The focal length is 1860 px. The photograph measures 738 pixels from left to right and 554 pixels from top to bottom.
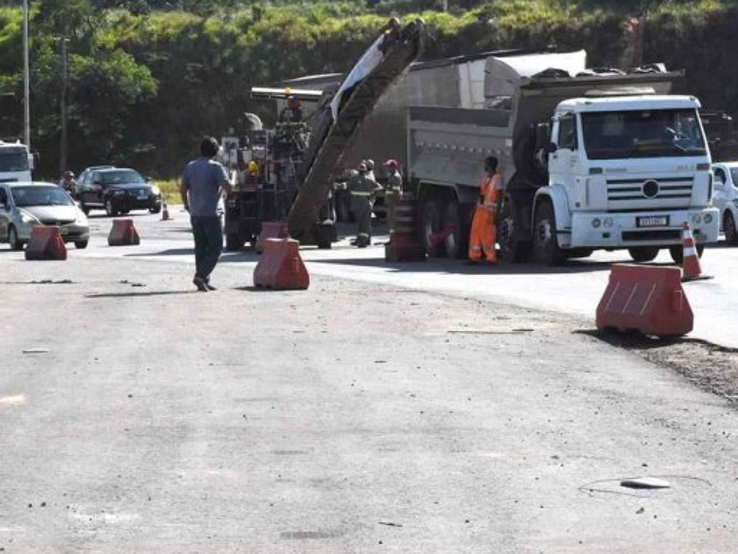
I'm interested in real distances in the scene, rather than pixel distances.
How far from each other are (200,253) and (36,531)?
15.6 meters

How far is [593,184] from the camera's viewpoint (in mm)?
28309

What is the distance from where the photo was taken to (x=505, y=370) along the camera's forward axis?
14.5 meters

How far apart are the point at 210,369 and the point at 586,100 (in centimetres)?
1547

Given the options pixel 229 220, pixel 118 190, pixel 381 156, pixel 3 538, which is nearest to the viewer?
pixel 3 538

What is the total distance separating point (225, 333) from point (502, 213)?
44.7 feet

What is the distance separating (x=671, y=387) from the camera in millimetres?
13444

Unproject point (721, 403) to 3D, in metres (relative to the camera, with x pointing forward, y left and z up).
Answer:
(12.57, -2.38, -0.85)

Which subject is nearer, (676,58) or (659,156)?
(659,156)

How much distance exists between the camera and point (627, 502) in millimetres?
8800

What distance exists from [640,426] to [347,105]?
23.5 metres

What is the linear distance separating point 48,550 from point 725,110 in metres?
67.6

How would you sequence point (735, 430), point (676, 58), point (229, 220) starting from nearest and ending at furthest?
point (735, 430), point (229, 220), point (676, 58)

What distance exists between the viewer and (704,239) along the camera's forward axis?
2854 centimetres

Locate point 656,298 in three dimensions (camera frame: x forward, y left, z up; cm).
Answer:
(1663, -257, -19)

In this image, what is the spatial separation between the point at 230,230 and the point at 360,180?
2.87 meters

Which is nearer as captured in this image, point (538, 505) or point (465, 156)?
point (538, 505)

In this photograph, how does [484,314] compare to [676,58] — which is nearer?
[484,314]

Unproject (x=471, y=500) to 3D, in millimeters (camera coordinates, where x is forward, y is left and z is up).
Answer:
(8820, -483, -1055)

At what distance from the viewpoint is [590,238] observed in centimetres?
2828

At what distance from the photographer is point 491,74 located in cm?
3526

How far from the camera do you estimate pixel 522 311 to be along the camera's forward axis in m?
20.4

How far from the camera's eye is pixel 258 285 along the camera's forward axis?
24664 mm
